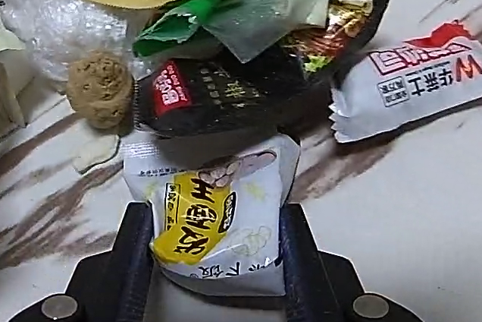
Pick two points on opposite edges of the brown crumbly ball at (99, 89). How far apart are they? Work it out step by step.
Physical span ≈ 2.6 cm
Edges: (95, 129), (104, 51)
Span in the image = √((104 - 95)² + (129 - 51)²) = 79 px
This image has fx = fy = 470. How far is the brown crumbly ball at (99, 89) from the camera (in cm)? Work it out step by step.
Depth = focal length · physical span / span in the image = 470 · 2.6 / 79 = 15.5 cm
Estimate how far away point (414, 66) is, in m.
0.132
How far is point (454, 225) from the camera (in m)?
0.115
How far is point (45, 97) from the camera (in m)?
0.174
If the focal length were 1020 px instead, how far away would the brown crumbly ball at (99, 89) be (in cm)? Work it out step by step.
Depth = focal length · physical span / span in the image = 1020 · 2.6 / 79 = 33.6 cm
